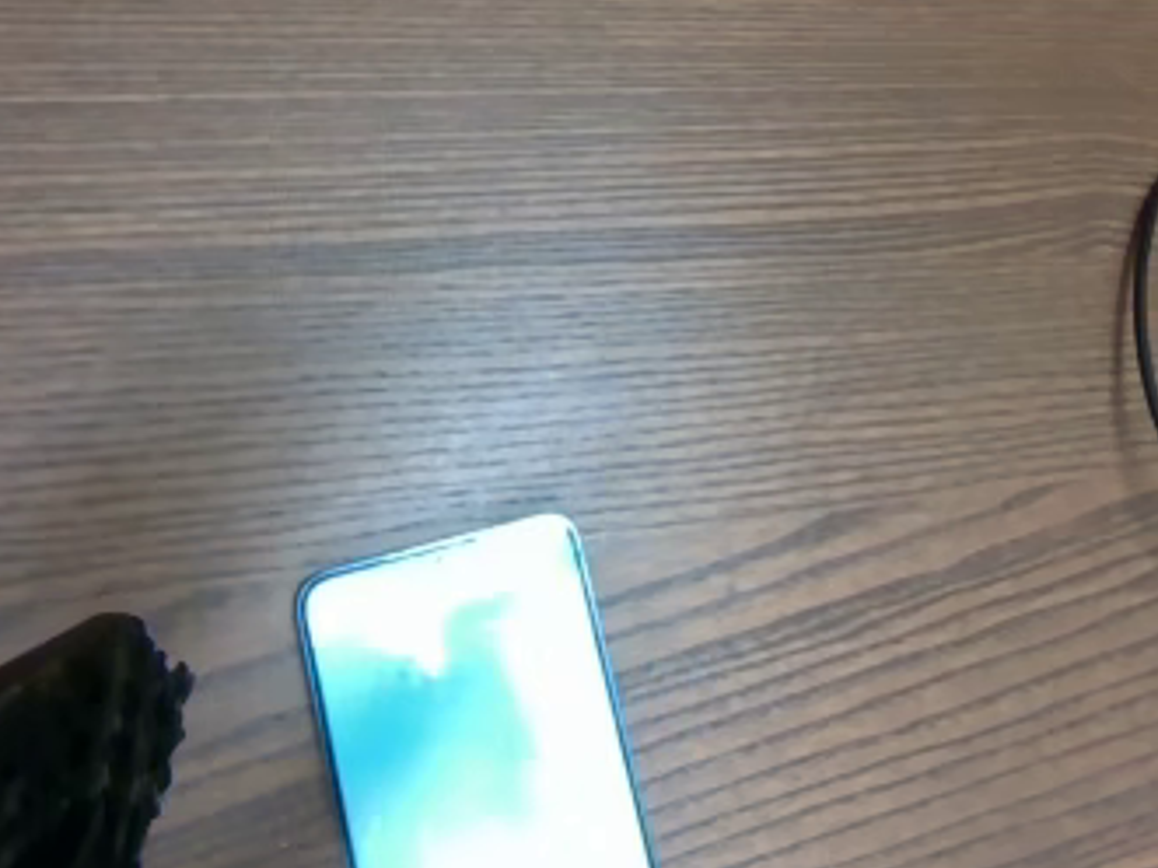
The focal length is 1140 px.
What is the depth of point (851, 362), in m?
0.37
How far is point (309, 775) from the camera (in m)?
0.29
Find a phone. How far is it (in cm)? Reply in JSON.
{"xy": [456, 659], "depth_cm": 30.0}
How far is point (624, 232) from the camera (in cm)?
35.5
